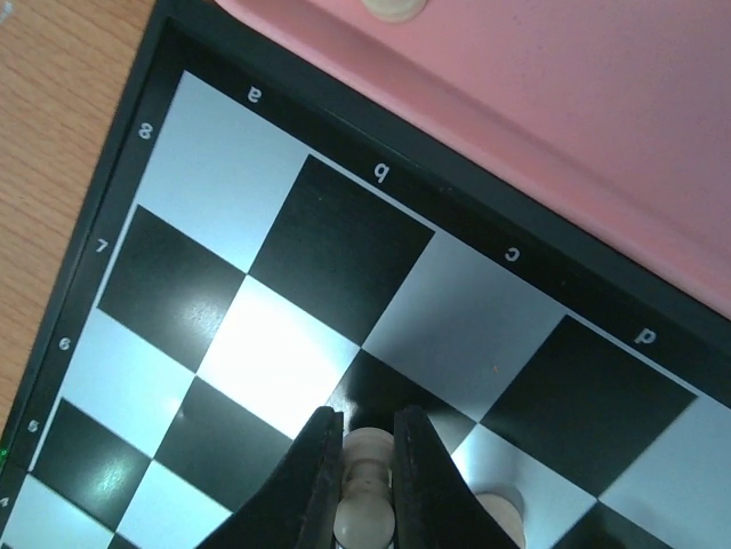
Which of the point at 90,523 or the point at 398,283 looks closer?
the point at 398,283

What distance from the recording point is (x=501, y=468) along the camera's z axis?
102mm

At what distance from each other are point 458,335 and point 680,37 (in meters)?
0.074

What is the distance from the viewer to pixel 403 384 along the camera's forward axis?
10.3 centimetres

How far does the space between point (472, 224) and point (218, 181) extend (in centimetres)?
5.7

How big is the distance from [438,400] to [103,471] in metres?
0.100

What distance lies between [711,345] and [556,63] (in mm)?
65

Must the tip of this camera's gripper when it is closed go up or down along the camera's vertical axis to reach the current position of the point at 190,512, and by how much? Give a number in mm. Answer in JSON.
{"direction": "down", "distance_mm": 34}

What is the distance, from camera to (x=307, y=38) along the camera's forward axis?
93mm

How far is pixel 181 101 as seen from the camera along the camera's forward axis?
0.098 metres

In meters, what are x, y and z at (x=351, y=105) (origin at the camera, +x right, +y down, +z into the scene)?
(-0.003, -0.035, 0.092)

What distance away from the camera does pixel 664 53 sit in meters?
0.089

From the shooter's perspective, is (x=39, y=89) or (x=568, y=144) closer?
(x=568, y=144)

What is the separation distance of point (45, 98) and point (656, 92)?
0.500ft

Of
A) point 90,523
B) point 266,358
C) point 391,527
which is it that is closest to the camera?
point 391,527

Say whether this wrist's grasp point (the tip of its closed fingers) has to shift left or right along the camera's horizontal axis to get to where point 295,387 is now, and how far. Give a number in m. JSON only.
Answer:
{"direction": "left", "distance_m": 0.018}

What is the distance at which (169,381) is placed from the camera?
0.116m

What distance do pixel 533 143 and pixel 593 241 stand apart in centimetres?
2.5

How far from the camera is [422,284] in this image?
0.096 m

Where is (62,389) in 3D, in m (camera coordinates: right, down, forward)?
(-0.085, 0.032, 0.124)

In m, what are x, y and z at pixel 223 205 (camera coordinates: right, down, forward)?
(-0.033, -0.016, 0.102)

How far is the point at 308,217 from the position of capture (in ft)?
0.322

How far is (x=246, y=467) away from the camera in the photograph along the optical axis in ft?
0.385

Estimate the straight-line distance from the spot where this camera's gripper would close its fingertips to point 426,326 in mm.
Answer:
26

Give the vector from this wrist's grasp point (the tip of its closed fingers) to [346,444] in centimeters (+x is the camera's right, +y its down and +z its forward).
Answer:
(-0.5, 0.4, 0.4)

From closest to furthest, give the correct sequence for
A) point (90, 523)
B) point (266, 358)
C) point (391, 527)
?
1. point (391, 527)
2. point (266, 358)
3. point (90, 523)

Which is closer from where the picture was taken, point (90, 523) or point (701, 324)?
point (701, 324)
